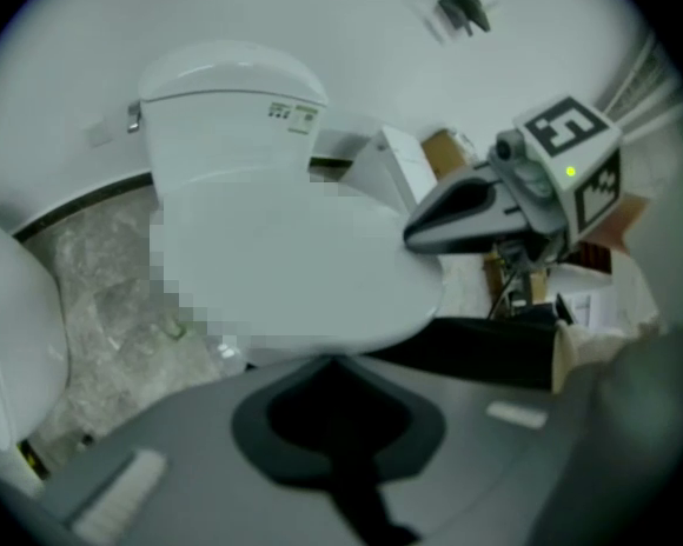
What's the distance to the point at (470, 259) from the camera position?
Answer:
The camera is 241.4cm from the point at (470, 259).
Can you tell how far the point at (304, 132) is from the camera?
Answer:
Somewhere near 34.7cm.
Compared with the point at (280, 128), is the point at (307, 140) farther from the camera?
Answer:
Yes.
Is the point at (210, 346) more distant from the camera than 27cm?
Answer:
Yes.
